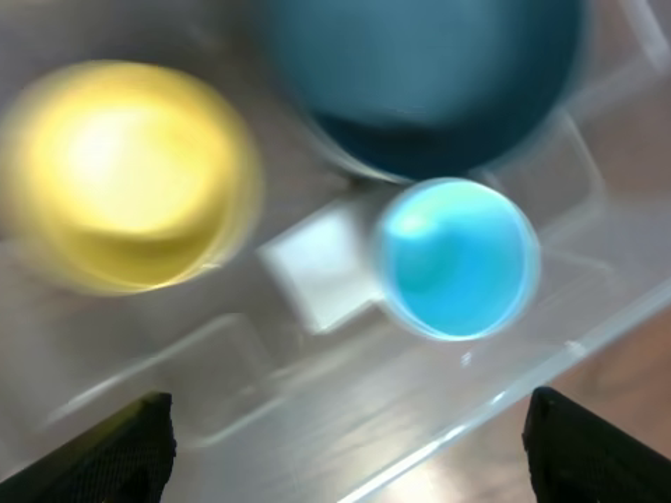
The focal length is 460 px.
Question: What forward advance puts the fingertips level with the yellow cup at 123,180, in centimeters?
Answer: 19.7 cm

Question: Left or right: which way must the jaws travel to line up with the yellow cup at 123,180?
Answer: left

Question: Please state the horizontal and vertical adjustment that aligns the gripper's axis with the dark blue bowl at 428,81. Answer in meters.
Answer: right: 0.056 m, up: 0.043 m

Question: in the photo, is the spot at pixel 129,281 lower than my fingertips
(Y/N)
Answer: N

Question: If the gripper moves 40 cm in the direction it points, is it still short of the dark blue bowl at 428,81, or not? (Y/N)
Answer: N

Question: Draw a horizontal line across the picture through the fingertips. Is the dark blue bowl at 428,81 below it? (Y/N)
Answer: N

